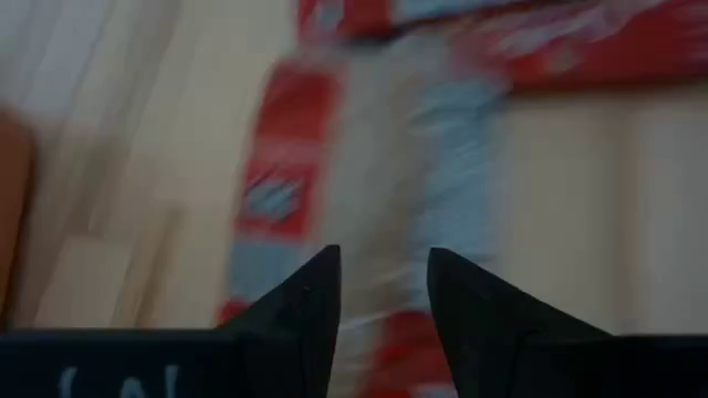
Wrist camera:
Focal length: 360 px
1. Point to any bag, then give the depth in cm. Don't guess: give "N/A" if it isn't shown.
(386, 166), 16.0 cm
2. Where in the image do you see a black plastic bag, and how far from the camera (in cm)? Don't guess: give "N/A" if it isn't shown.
N/A
